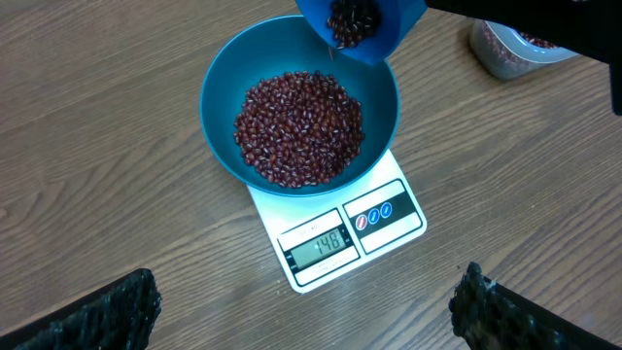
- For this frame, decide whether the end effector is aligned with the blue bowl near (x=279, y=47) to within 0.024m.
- no
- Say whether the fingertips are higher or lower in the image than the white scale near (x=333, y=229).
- lower
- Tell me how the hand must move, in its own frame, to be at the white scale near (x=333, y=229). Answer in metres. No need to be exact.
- right: 0.02m, down: 0.12m, forward: 0.19m
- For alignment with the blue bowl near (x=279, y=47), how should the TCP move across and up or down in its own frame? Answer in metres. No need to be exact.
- left: 0.03m, up: 0.05m
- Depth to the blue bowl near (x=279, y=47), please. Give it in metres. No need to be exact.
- 0.31m
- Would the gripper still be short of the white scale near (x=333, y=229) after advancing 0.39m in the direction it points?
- no
